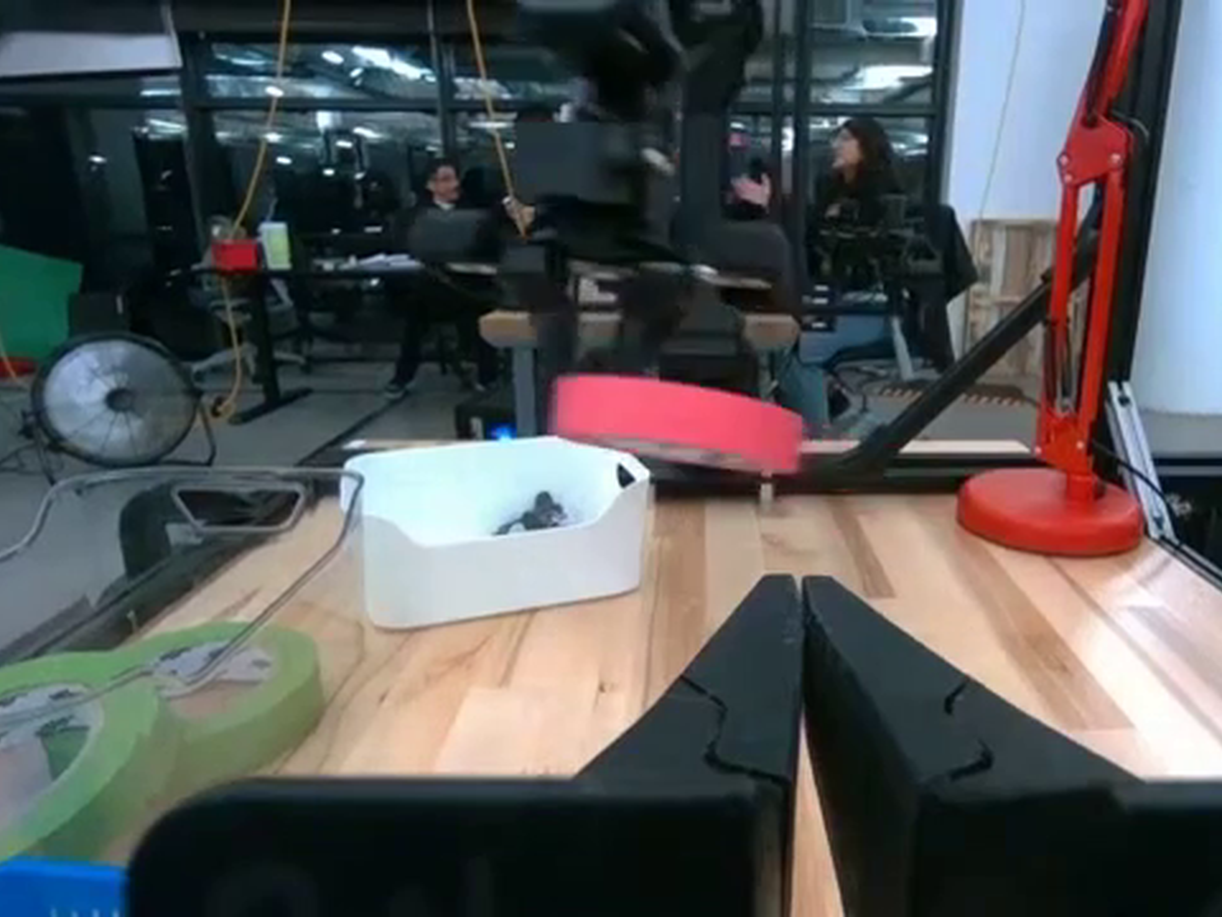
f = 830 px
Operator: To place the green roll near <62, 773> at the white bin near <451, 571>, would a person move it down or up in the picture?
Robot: up
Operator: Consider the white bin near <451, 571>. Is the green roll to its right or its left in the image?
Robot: left
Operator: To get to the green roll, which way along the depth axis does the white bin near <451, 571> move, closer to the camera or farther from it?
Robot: closer
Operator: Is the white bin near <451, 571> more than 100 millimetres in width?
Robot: yep
